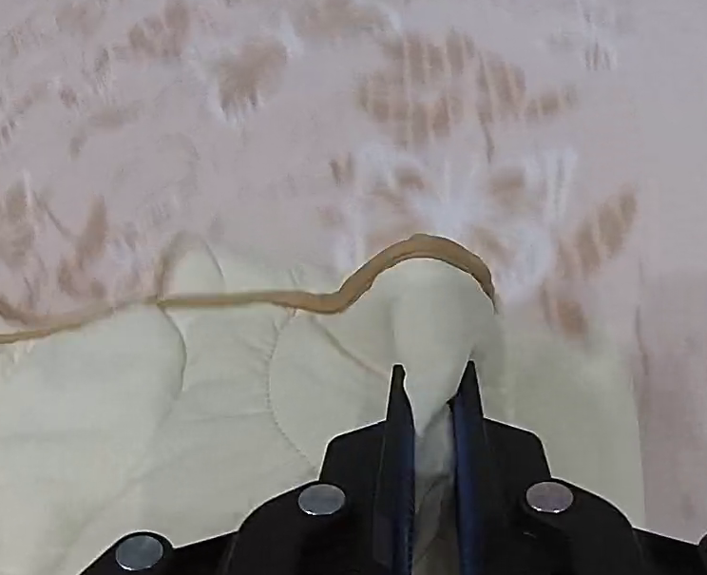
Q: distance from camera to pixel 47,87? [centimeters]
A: 47.7
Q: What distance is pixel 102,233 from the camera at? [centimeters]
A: 33.3
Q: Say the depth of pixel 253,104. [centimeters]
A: 35.2
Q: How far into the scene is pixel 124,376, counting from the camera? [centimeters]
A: 23.5
